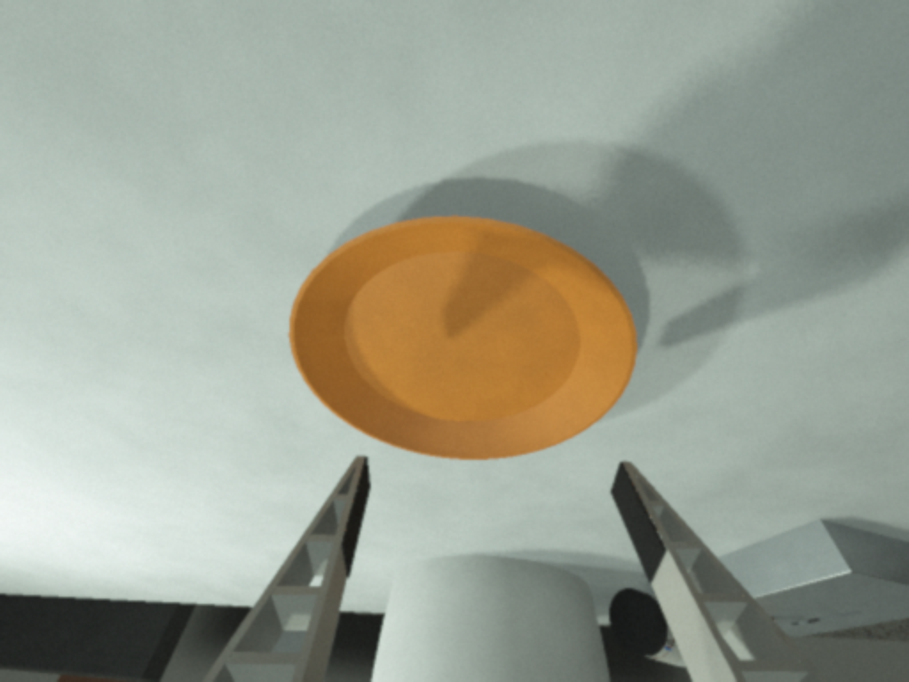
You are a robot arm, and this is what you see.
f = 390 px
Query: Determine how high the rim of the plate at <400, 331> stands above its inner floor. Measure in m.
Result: 0.012
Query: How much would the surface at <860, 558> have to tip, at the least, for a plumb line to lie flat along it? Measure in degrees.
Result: 0
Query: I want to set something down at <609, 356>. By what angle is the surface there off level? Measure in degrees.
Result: 35
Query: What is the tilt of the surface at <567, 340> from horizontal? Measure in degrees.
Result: 0
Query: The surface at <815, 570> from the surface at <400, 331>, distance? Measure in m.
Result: 0.310
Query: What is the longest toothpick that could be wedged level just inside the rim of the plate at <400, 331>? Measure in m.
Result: 0.134
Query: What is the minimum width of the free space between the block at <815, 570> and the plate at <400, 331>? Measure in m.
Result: 0.209
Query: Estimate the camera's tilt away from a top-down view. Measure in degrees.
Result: 44
